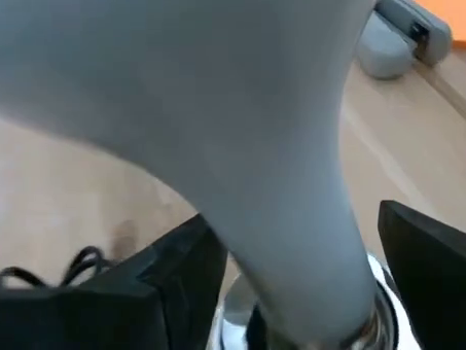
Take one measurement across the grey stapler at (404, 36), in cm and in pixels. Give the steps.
True size ≈ 6.1 cm
Edge pixels: (375, 77), (424, 9)
Apparent size = √((424 - 375)² + (77 - 9)²) = 84 px
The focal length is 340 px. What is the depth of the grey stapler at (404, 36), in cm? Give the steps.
Depth = focal length × true size / apparent size = 340 × 6.1 / 84 = 24.7 cm
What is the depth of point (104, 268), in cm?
18.9
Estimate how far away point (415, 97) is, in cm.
24.6
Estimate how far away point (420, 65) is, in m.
0.263
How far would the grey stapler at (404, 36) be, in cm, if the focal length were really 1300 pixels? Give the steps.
Depth = focal length × true size / apparent size = 1300 × 6.1 / 84 = 94.4 cm
